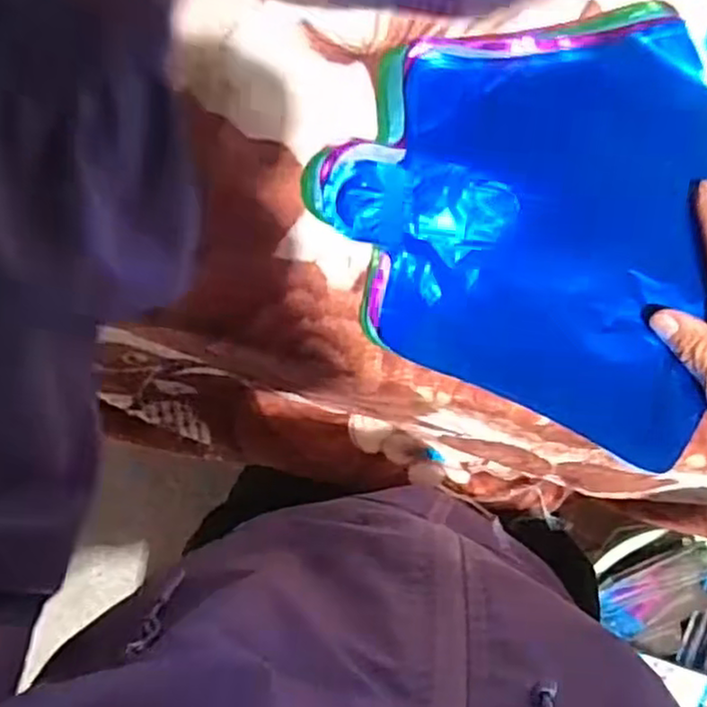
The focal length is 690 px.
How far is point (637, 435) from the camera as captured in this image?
339 millimetres

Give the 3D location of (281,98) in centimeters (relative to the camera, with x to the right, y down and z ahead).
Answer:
(-3.2, -12.8, 39.1)

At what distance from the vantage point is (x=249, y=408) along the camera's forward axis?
525 mm

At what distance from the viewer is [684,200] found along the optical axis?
373 mm

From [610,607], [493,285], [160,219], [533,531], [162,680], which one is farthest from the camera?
[610,607]

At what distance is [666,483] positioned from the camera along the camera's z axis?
402 mm

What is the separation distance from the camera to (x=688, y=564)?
772mm

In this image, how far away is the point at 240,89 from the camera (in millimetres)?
391

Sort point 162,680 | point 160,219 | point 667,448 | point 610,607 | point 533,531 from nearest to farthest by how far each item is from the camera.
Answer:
1. point 162,680
2. point 160,219
3. point 667,448
4. point 533,531
5. point 610,607

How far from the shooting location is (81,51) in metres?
0.181

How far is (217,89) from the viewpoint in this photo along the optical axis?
38.9cm

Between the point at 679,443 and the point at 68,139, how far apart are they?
0.292 meters

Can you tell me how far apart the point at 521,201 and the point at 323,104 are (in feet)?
0.376

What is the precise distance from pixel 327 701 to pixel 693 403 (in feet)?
0.809

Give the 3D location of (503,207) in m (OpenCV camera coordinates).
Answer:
(0.083, -0.077, 0.374)

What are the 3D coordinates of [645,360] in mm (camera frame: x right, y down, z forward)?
(158, 4, 353)

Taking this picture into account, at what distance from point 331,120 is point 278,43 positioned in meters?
0.047

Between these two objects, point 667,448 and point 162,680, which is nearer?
point 162,680

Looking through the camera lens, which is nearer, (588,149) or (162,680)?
(162,680)

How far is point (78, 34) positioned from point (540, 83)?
0.891 ft

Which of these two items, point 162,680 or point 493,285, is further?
point 493,285

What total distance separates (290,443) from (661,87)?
337mm

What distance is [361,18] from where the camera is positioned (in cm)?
40.2
